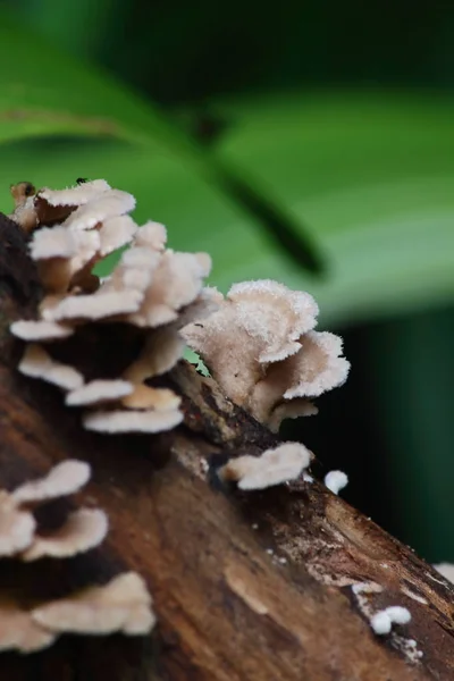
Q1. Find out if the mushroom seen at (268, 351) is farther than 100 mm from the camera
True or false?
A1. true

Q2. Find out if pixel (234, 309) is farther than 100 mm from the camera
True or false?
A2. true

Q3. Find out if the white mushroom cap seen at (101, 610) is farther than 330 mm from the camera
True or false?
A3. false

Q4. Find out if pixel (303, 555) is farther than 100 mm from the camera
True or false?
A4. true

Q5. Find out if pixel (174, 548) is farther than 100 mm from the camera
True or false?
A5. true

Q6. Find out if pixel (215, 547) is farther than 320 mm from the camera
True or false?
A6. false

